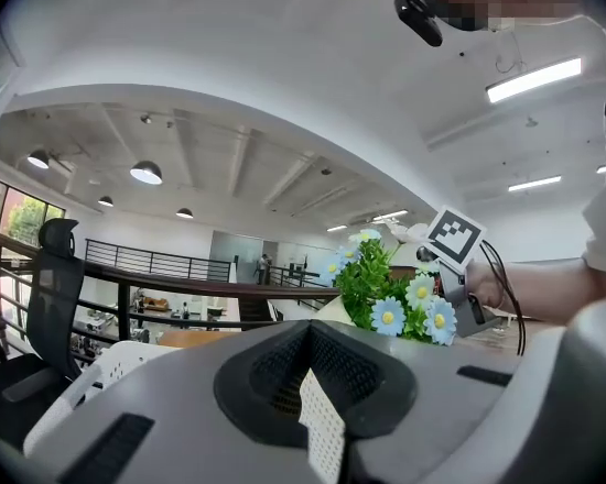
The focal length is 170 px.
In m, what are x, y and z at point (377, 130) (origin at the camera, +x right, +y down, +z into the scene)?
(0.869, -1.323, 1.633)

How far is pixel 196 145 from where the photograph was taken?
11.200 ft

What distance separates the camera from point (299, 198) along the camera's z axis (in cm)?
568.3

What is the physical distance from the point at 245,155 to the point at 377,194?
150.55 inches

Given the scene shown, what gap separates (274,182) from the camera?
5.051 m

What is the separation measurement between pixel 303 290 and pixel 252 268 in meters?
5.815

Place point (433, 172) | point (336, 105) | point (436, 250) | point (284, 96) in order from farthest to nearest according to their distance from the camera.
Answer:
1. point (433, 172)
2. point (336, 105)
3. point (284, 96)
4. point (436, 250)

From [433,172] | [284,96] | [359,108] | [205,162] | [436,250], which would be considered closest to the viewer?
[436,250]

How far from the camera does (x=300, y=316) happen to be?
12.422 feet

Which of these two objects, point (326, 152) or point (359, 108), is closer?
point (326, 152)

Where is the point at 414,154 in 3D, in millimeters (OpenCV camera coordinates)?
(1709, -1350, 2073)

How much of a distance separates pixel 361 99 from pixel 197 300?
7.262 meters

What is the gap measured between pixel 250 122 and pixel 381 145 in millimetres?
1404

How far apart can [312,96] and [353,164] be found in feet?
2.448

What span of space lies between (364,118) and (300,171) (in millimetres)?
2645

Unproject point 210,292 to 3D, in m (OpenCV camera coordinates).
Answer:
(-0.496, 0.270, 0.815)

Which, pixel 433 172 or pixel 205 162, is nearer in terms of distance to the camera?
pixel 433 172

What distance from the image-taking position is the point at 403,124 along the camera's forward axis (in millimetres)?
2020

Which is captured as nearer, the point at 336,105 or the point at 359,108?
the point at 336,105

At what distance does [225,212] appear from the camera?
5.899 m

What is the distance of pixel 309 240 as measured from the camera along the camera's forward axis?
21.523 feet

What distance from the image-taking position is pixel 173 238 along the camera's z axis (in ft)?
17.018

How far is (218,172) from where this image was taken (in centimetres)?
460.2
